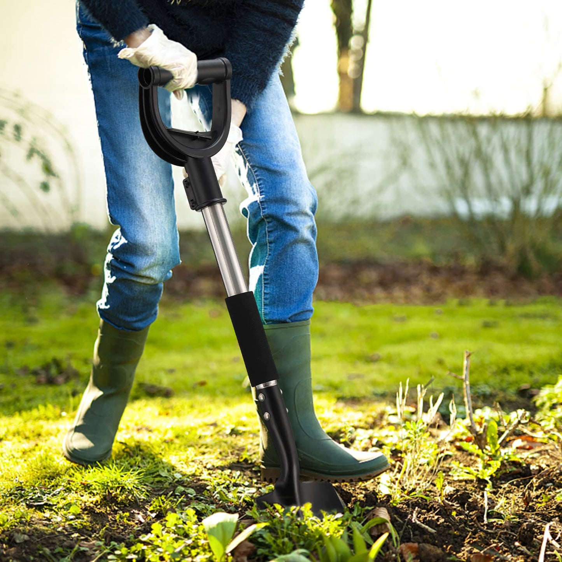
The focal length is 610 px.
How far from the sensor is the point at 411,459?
1.74m

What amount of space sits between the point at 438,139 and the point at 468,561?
17.8ft

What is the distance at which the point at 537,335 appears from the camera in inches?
154

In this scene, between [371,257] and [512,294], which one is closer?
[512,294]

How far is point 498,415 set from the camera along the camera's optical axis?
206cm

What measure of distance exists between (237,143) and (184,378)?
1782 millimetres

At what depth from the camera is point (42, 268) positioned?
617 centimetres

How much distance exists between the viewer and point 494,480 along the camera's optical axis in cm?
182

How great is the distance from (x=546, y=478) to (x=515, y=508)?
221mm

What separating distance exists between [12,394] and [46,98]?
15.6ft

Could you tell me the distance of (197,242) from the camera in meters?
7.12

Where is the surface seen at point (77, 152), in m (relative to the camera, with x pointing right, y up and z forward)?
(-2.25, 1.42, 6.77)

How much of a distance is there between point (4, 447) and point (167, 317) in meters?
2.70

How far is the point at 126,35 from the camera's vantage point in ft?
5.28

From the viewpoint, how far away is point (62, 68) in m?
6.65

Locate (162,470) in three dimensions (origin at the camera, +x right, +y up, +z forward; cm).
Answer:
(-36, -58, 186)

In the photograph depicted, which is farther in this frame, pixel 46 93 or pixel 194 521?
pixel 46 93

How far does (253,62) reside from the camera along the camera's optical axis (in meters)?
1.71

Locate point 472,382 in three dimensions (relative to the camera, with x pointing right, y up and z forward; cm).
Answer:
(90, -48, 288)

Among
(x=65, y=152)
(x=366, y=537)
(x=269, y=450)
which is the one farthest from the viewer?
(x=65, y=152)

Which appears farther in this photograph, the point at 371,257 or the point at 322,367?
the point at 371,257

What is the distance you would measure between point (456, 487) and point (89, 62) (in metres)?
1.65

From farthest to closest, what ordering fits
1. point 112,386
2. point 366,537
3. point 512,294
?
point 512,294 → point 112,386 → point 366,537
